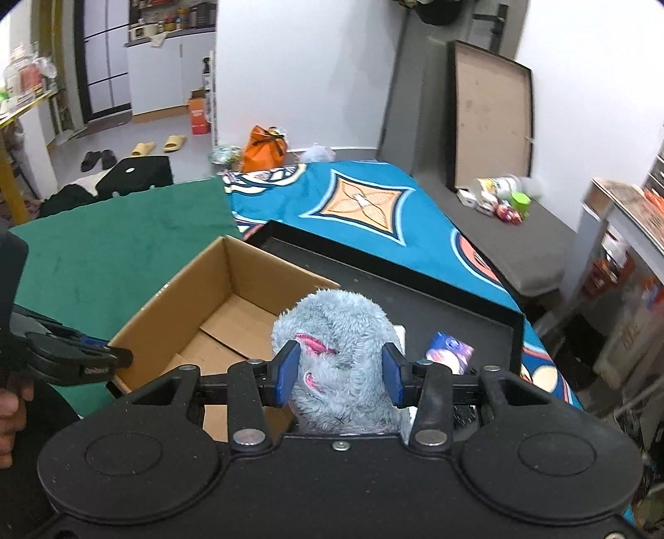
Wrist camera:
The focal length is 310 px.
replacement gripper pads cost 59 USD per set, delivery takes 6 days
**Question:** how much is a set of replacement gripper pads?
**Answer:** A set costs 59 USD.

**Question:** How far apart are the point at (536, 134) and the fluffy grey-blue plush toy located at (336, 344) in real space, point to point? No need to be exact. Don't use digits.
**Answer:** One hundred one centimetres

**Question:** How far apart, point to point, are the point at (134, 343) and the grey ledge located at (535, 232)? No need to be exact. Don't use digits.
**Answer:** Eighty-four centimetres

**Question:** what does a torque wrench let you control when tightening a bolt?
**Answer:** It lets you control how much torque is applied to the bolt.

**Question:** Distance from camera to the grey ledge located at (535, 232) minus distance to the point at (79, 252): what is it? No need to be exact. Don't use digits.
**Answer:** Twenty-five centimetres

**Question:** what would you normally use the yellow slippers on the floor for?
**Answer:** They're worn on the feet, usually for walking around indoors.

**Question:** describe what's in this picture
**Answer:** A black gripper is at a fluffy grey-blue plush item beside an open cardboard box and a shallow black tray, on a table with green and patterned blue cloths in a room with white walls.

